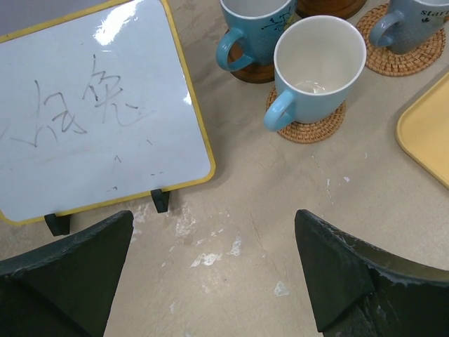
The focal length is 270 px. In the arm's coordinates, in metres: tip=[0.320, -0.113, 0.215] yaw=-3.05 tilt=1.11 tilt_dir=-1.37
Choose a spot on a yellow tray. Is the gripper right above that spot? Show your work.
Yellow tray: at (423, 124)
Spot straight below the gripper: (253, 233)
Error right in the picture ≈ 0.208 m
Error up in the picture ≈ 0.123 m
Picture right, in the arm's axes = (cos(yaw), sin(yaw)) = (cos(-3.05), sin(-3.05)) = (-0.996, -0.091)
Picture up, in the arm's axes = (-sin(yaw), cos(yaw)) = (0.091, -0.996)
Move = error right × picture right + error up × picture up = 0.208 × (-0.996, -0.091) + 0.123 × (0.091, -0.996) = (-0.196, -0.141) m
New position = tip + move = (0.320, -0.113) + (-0.196, -0.141) = (0.124, -0.254) m
Distance to move = √((-0.196)² + (-0.141)²) = 0.241 m
Lined up (within 0.02 m)? 0.241 ≥ 0.02, so no
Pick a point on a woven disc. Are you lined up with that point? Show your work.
Woven disc: at (384, 62)
Spot straight below the gripper: (253, 233)
Error right in the picture ≈ 0.175 m
Error up in the picture ≈ 0.209 m
Picture right, in the arm's axes = (cos(yaw), sin(yaw)) = (cos(-3.05), sin(-3.05)) = (-0.996, -0.091)
Picture up, in the arm's axes = (-sin(yaw), cos(yaw)) = (0.091, -0.996)
Move = error right × picture right + error up × picture up = 0.175 × (-0.996, -0.091) + 0.209 × (0.091, -0.996) = (-0.155, -0.224) m
New position = tip + move = (0.320, -0.113) + (-0.155, -0.224) = (0.165, -0.337) m
Distance to move = √((-0.155)² + (-0.224)²) = 0.272 m
Lined up (within 0.02 m)? 0.272 ≥ 0.02, so no
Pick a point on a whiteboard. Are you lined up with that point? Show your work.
Whiteboard: at (102, 128)
Spot straight below the gripper: (253, 233)
Error right in the picture ≈ -0.163 m
Error up in the picture ≈ 0.116 m
Picture right, in the arm's axes = (cos(yaw), sin(yaw)) = (cos(-3.05), sin(-3.05)) = (-0.996, -0.091)
Picture up, in the arm's axes = (-sin(yaw), cos(yaw)) = (0.091, -0.996)
Move = error right × picture right + error up × picture up = -0.163 × (-0.996, -0.091) + 0.116 × (0.091, -0.996) = (0.173, -0.101) m
New position = tip + move = (0.320, -0.113) + (0.173, -0.101) = (0.493, -0.214) m
Distance to move = √(0.173² + (-0.101)²) = 0.200 m
Lined up (within 0.02 m)? 0.200 ≥ 0.02, so no
